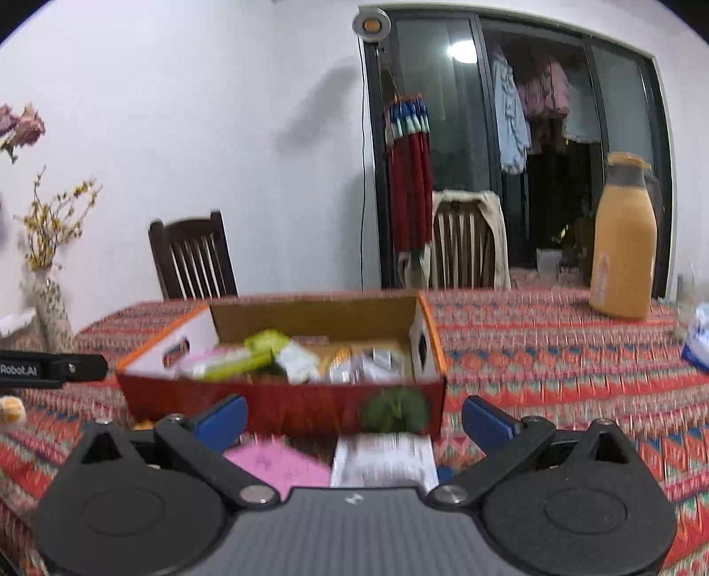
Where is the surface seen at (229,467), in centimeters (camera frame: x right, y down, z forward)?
(-2.8, 3.3, 6.4)

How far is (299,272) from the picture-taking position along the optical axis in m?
2.019

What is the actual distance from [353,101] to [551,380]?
1926mm

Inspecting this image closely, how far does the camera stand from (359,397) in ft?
0.808

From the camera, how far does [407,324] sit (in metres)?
0.459

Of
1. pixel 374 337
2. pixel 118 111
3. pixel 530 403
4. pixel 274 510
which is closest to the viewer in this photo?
pixel 274 510

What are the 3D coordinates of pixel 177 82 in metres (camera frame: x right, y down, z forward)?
(-0.655, -0.873, 0.838)

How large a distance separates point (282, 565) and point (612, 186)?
0.689 m

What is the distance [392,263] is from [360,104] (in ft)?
3.267

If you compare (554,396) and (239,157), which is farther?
(239,157)

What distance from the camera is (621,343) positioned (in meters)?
0.385

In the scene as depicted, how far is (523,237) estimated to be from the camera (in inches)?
122.35

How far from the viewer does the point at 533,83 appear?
199.2 cm

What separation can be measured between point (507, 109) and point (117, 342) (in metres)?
2.666

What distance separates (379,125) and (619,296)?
5.104 ft

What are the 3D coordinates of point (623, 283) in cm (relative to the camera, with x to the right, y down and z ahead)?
(48.8, -6.6, 45.0)

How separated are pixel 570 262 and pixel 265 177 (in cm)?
334.5

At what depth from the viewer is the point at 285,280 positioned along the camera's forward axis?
79.35 inches

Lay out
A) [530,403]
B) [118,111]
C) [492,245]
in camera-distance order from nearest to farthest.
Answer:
1. [530,403]
2. [118,111]
3. [492,245]

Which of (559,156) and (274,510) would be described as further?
(559,156)

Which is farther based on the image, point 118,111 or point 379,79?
point 379,79

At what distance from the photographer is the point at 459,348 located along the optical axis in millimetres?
435

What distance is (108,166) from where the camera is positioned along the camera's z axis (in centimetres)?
64.4
